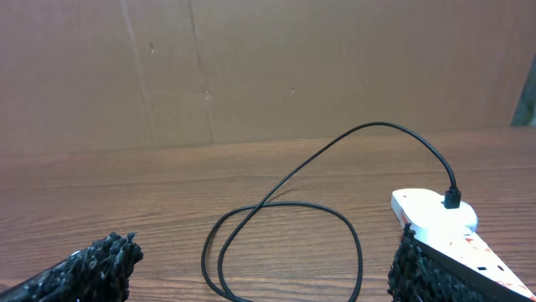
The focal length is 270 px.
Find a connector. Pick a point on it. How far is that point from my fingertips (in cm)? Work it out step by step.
Where the fingertips would meet: pixel (264, 249), depth ≈ 9.5 cm
Connector: pixel (453, 194), depth ≈ 28.2 cm
Forward = object depth − fingertip depth = 28.2 − 9.5 = 18.7 cm
Right of the fingertips ≈ 19.7 cm
Down from the fingertips ≈ 1.2 cm
Total distance = √(forward² + right² + down²) = √(18.7² + 19.7² + 1.2²) = 27.2 cm
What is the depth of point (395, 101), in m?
0.583
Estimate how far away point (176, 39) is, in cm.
56.1
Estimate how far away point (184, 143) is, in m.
0.658
